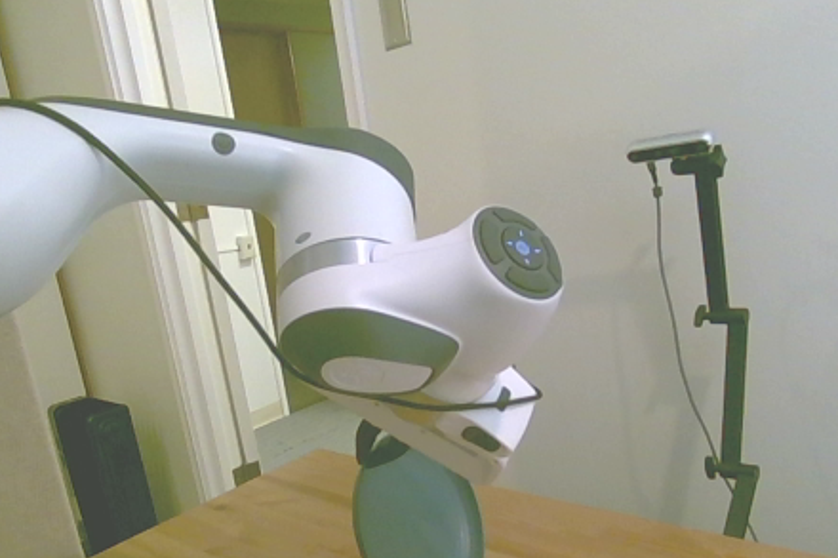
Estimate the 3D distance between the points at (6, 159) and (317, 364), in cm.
19.4
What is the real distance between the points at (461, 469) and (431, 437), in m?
0.043
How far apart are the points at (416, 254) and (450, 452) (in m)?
0.233
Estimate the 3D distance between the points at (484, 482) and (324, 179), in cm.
29.8
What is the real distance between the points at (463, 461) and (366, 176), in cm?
26.4
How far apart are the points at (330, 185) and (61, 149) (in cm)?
15.5
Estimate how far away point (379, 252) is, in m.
0.454
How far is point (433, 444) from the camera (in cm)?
63.7
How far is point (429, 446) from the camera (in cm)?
64.2
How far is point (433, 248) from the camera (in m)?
0.451
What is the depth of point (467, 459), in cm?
63.3
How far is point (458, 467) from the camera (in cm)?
64.8
